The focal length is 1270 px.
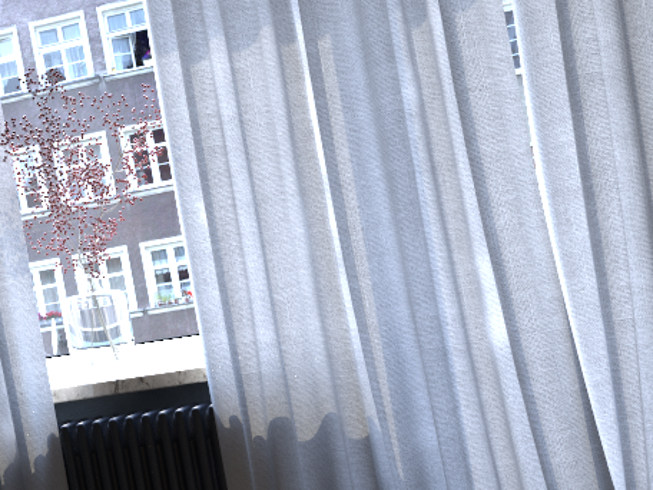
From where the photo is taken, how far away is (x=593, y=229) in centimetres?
291

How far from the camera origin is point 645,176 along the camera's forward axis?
2.89 meters

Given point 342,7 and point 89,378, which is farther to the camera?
point 89,378

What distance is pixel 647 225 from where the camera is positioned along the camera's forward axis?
9.58ft

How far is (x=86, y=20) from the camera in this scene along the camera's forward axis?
364 cm

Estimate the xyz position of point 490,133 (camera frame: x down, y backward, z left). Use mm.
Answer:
(-251, -2943, -375)

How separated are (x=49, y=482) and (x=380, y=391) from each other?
93 centimetres

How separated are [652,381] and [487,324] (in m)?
0.40

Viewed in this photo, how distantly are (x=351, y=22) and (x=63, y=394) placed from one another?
1.25 meters

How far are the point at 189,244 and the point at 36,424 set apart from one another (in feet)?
2.07

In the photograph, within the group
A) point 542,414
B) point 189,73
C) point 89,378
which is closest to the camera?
point 542,414

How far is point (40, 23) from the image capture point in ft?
12.1

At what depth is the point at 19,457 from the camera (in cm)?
332

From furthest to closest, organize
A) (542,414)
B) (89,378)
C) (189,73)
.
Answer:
(89,378) > (189,73) > (542,414)

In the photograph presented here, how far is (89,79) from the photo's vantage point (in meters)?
3.65

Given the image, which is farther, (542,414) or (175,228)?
(175,228)

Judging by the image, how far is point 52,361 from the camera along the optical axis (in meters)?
3.67

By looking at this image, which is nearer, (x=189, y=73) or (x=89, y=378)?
(x=189, y=73)

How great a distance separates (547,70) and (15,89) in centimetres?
159

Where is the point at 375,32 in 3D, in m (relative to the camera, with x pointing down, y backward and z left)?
(-0.49, -3.00, -0.11)

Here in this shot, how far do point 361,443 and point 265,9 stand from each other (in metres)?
1.07

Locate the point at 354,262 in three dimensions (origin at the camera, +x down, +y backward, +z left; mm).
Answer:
(44, -3028, -66)

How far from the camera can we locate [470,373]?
9.79 feet
